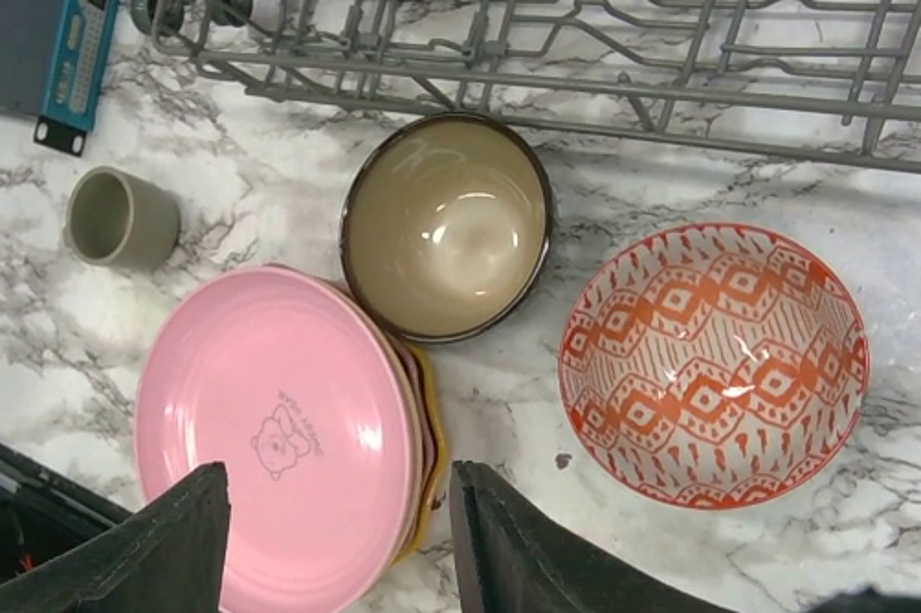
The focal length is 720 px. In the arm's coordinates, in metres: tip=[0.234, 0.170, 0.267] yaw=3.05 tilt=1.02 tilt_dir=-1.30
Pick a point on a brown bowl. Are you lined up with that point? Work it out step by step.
Brown bowl: at (448, 206)
Going straight down, the gripper lands at: (579, 448)
Offset right in the picture ≈ -0.077 m
Offset up in the picture ≈ 0.130 m
Picture right, in the arm's axes = (cos(yaw), sin(yaw)) = (cos(3.05), sin(3.05)) = (-0.996, 0.091)
Picture up, in the arm's axes = (-sin(yaw), cos(yaw)) = (-0.091, -0.996)
Move = offset right × picture right + offset up × picture up = -0.077 × (-0.996, 0.091) + 0.130 × (-0.091, -0.996) = (0.065, -0.136) m
Goal = tip + move = (0.234, 0.170) + (0.065, -0.136) = (0.299, 0.034) m
Distance to move = √(0.065² + (-0.136)²) = 0.151 m
Lined up (within 0.02 m)? 0.151 ≥ 0.02, so no
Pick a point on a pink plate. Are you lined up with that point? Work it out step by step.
Pink plate: at (268, 380)
Going straight down, the gripper lands at: (579, 448)
Offset right in the picture ≈ -0.179 m
Offset up in the picture ≈ 0.038 m
Picture right, in the arm's axes = (cos(yaw), sin(yaw)) = (cos(3.05), sin(3.05)) = (-0.996, 0.091)
Picture up, in the arm's axes = (-sin(yaw), cos(yaw)) = (-0.091, -0.996)
Move = offset right × picture right + offset up × picture up = -0.179 × (-0.996, 0.091) + 0.038 × (-0.091, -0.996) = (0.175, -0.054) m
Goal = tip + move = (0.234, 0.170) + (0.175, -0.054) = (0.409, 0.116) m
Distance to move = √(0.175² + (-0.054)²) = 0.183 m
Lined up (within 0.02 m)? 0.183 ≥ 0.02, so no
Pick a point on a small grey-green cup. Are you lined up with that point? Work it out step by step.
Small grey-green cup: at (142, 224)
Going straight down, the gripper lands at: (579, 448)
Offset right in the picture ≈ -0.285 m
Offset up in the picture ≈ 0.146 m
Picture right, in the arm's axes = (cos(yaw), sin(yaw)) = (cos(3.05), sin(3.05)) = (-0.996, 0.091)
Picture up, in the arm's axes = (-sin(yaw), cos(yaw)) = (-0.091, -0.996)
Move = offset right × picture right + offset up × picture up = -0.285 × (-0.996, 0.091) + 0.146 × (-0.091, -0.996) = (0.271, -0.171) m
Goal = tip + move = (0.234, 0.170) + (0.271, -0.171) = (0.505, -0.001) m
Distance to move = √(0.271² + (-0.171)²) = 0.320 m
Lined up (within 0.02 m)? 0.320 ≥ 0.02, so no
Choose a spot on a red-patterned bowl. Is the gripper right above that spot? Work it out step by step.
Red-patterned bowl: at (718, 362)
Going straight down, the gripper lands at: (579, 448)
Offset right in the picture ≈ 0.054 m
Offset up in the picture ≈ 0.039 m
Picture right, in the arm's axes = (cos(yaw), sin(yaw)) = (cos(3.05), sin(3.05)) = (-0.996, 0.091)
Picture up, in the arm's axes = (-sin(yaw), cos(yaw)) = (-0.091, -0.996)
Move = offset right × picture right + offset up × picture up = 0.054 × (-0.996, 0.091) + 0.039 × (-0.091, -0.996) = (-0.057, -0.034) m
Goal = tip + move = (0.234, 0.170) + (-0.057, -0.034) = (0.177, 0.136) m
Distance to move = √((-0.057)² + (-0.034)²) = 0.066 m
Lined up (within 0.02 m)? 0.066 ≥ 0.02, so no
